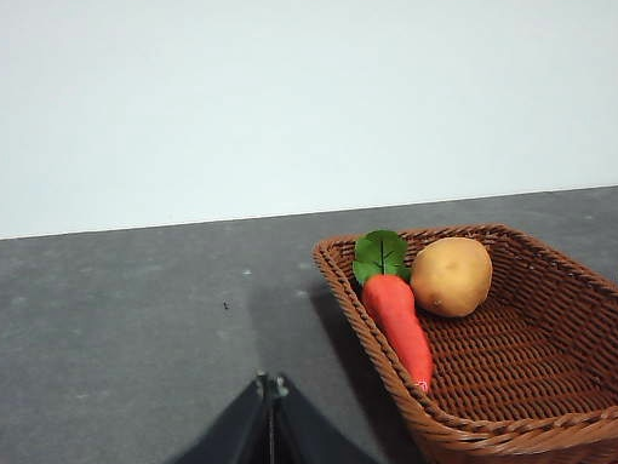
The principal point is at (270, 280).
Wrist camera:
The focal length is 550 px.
- Estimate the offset from the camera to the red carrot in mm, expressed along x forward, y right, z up.
= (432, 91, -13)
